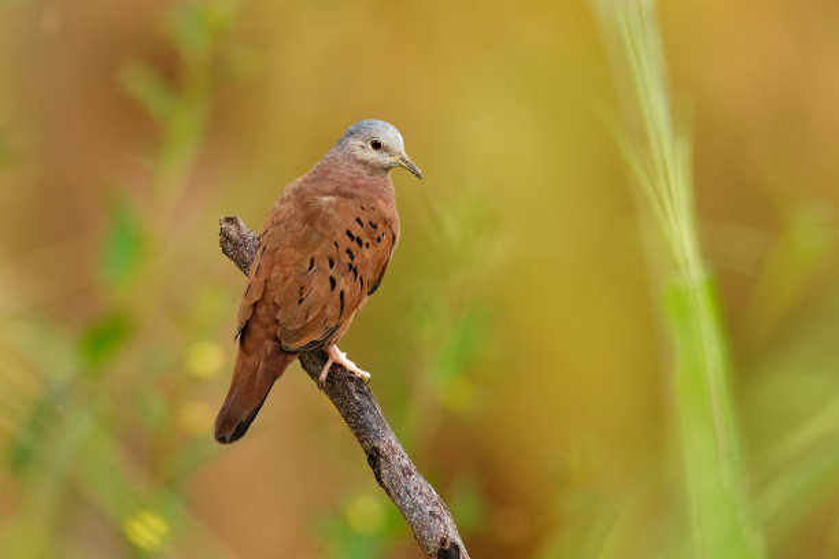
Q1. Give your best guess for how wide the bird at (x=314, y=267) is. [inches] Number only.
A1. 2.2

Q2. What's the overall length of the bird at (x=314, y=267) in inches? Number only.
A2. 6.2

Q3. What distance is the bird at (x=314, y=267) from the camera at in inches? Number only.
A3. 27.3

